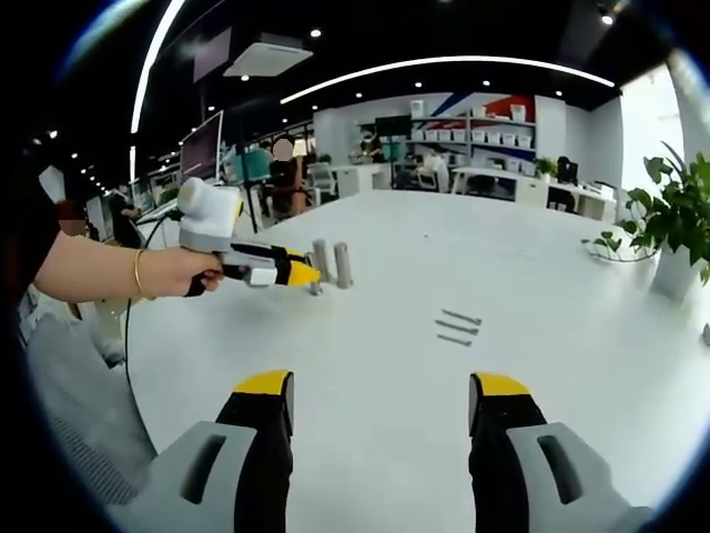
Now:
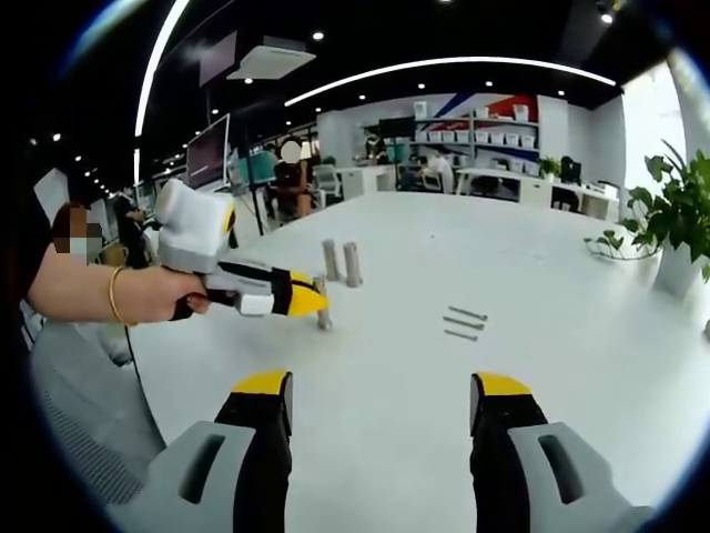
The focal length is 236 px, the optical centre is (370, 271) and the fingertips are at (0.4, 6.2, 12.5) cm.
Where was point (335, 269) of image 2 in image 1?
[326, 269]
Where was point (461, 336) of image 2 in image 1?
[455, 341]
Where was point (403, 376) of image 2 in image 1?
[394, 383]
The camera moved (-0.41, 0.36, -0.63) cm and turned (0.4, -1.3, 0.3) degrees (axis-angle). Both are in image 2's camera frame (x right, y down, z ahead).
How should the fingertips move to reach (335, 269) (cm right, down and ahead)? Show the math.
Match in image 1: (326, 269)
Lens distortion: small
Without the rotation = (326, 269) rotated by (-0.4, 1.3, -0.3) degrees = (332, 271)
Disparity in x = 332 - 335 = -3 px, too small to triangulate
Estimated depth ≈ 37.3 cm
Right of the camera = (x - centre x) * depth / focal length = (335 - 370) * 37.3 / 236 = -5.5 cm
Down from the camera = (y - centre y) * depth / focal length = (269 - 271) * 37.3 / 236 = -0.3 cm
From the fingertips = (right, down, depth) - fingertips = (-5.5, -0.3, 37.3) - (0.4, 6.2, 12.5) = (-5.9, -6.5, 24.8) cm
If I closed now, would that point be between the fingertips? no
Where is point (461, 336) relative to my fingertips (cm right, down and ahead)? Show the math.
Match in image 1: (455, 341)
Lens distortion: small
Without the rotation = (455, 341) rotated by (-0.4, 1.3, -0.3) degrees = (462, 343)
Disparity in y = 343 - 336 = 7 px, too small to triangulate
Estimated depth ≈ 24.0 cm
Right of the camera ≈ 10.2 cm
Down from the camera ≈ 7.3 cm
From the fingertips = (right, down, depth) - fingertips = (10.2, 7.3, 24.0) - (0.4, 6.2, 12.5) = (9.8, 1.1, 11.5) cm
If I closed now, would that point be between the fingertips? no
